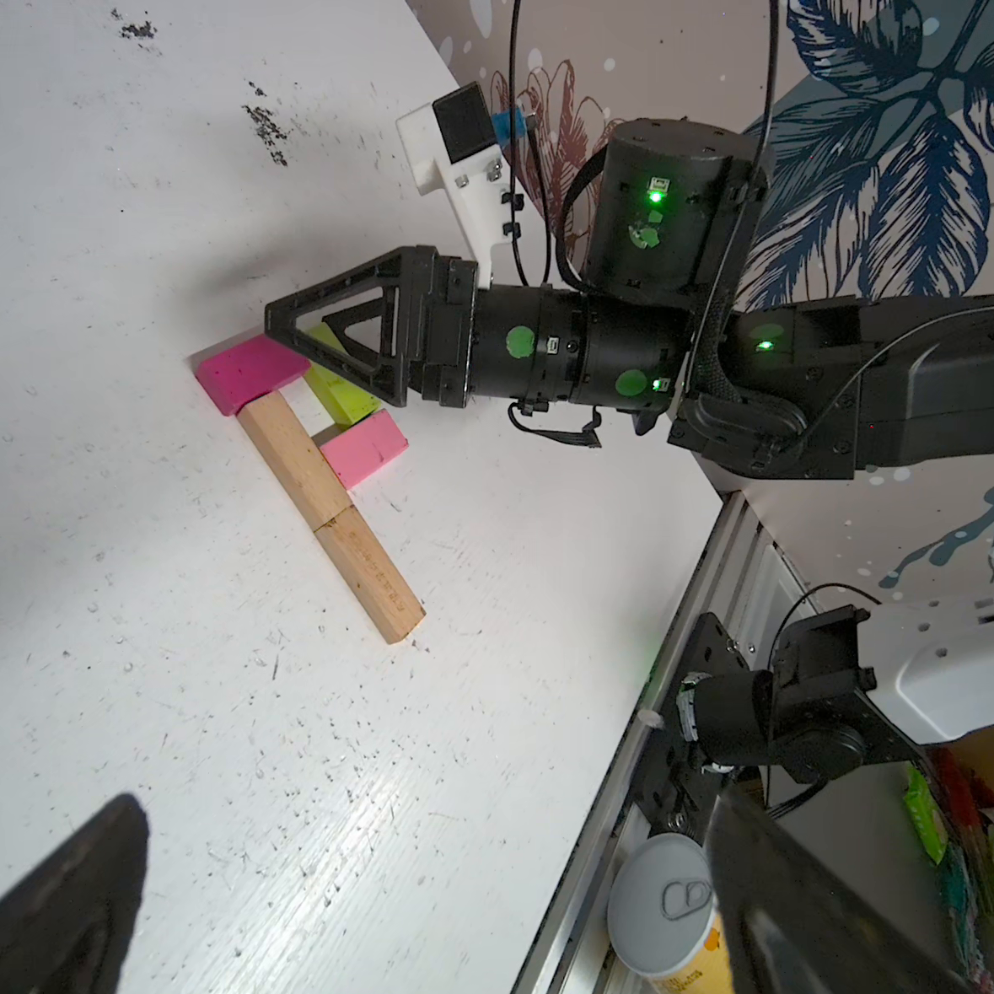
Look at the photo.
1. How far in front of the end effector tip, along its axis, is the pink block near (256, 367)? Roughly is fine.
Around 26 cm forward.
2. Is the pink brick near (369, 444) less than 60 cm from where the fingers end? Answer yes or no.
yes
3. What translation, sideways and vertical only, points the jaws at the pink block near (256, 367)? Roughly is fine.
It needs 10 cm left and 0 cm up.
